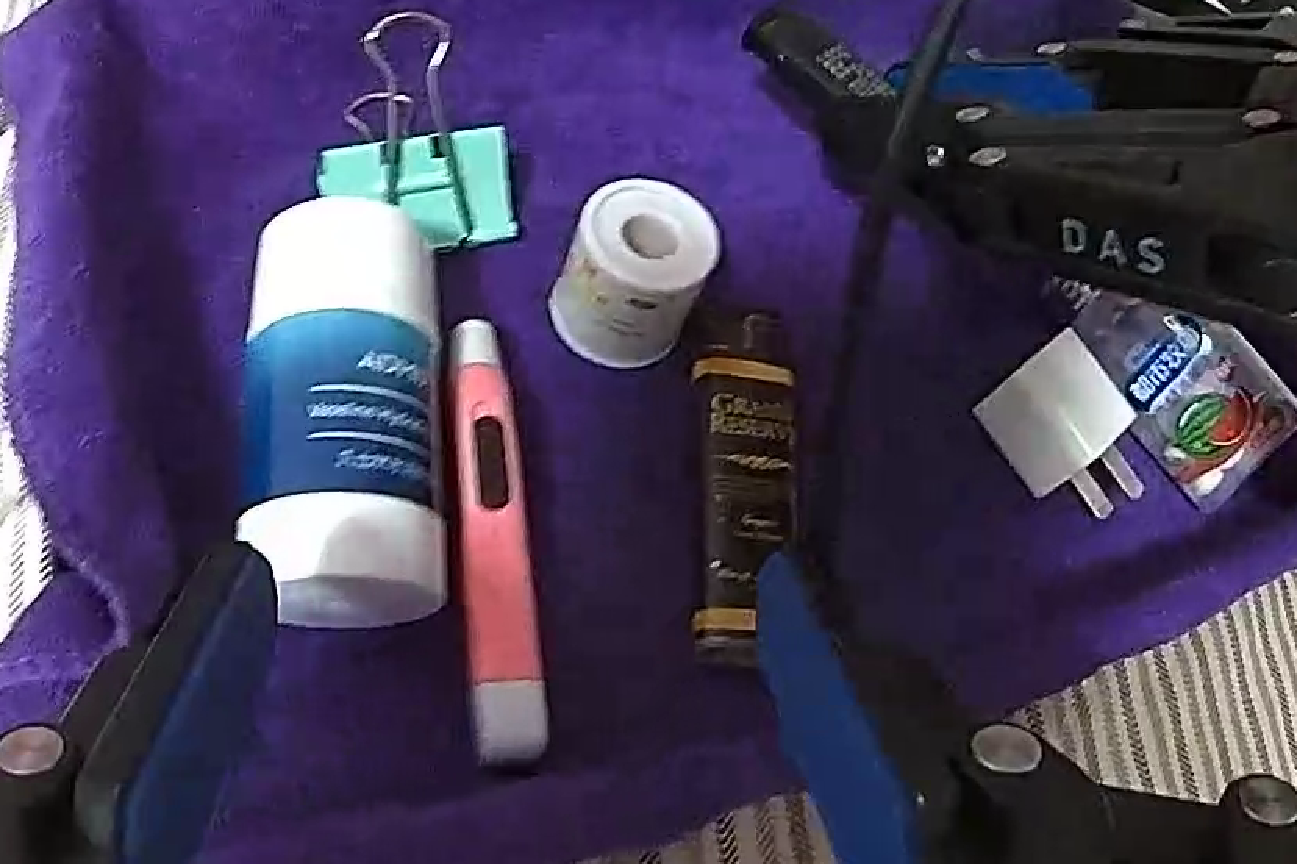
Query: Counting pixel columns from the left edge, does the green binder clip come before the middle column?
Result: yes
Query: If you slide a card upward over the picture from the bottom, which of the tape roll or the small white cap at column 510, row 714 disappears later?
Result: the tape roll
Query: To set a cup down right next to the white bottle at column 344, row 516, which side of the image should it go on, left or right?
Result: left
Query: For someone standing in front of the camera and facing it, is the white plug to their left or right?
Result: left
